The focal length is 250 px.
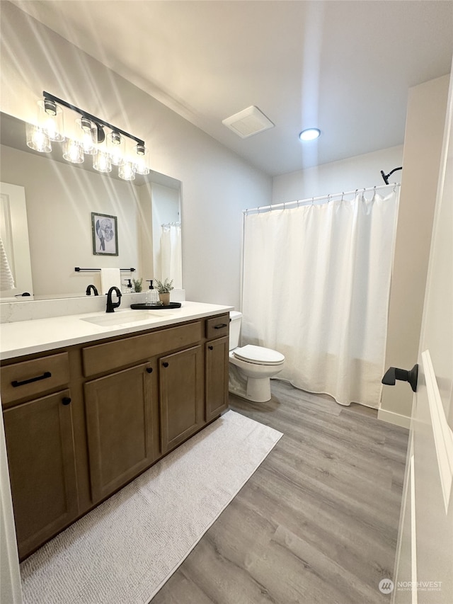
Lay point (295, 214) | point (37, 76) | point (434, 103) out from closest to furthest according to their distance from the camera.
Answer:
point (37, 76) → point (434, 103) → point (295, 214)

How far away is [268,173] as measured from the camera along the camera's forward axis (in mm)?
3154

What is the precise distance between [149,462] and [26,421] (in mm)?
751

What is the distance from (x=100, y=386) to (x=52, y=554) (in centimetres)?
70

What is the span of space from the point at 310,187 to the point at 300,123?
934 millimetres

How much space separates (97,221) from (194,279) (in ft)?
3.05

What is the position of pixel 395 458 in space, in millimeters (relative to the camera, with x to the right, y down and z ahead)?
(1106, 1025, 1609)

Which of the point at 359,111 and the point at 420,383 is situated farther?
the point at 359,111

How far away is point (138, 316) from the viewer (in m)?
1.71

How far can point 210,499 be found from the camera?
1.31 meters

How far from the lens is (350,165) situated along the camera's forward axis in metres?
2.67

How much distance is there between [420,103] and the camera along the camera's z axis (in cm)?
173

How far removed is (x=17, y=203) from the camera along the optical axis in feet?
4.34

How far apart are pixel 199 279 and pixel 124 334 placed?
122cm

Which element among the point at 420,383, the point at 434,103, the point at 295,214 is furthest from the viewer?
the point at 295,214

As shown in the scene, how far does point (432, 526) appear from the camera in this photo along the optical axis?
367 mm

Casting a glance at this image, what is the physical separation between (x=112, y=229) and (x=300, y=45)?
1612 millimetres

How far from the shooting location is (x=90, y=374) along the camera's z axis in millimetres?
1114

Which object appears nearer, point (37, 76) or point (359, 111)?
point (37, 76)

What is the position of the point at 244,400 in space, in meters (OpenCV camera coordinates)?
(0.17, 0.93, 2.32)

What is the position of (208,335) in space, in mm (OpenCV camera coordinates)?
(-129, 242, 1751)

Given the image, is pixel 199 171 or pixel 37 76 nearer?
pixel 37 76

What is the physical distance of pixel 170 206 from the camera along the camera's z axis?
2.08 meters
